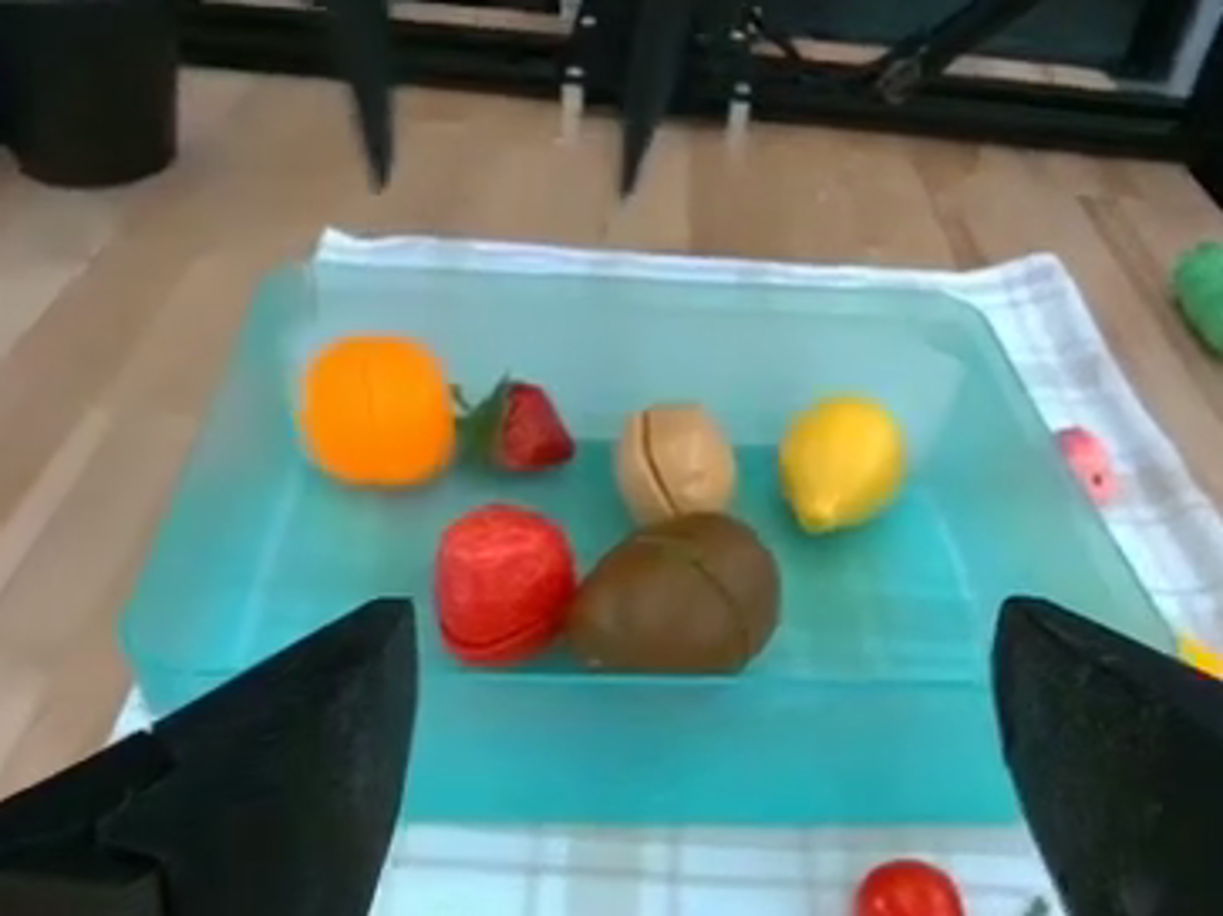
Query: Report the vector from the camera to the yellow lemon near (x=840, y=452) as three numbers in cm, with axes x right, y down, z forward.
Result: (8.0, -0.3, 37.1)
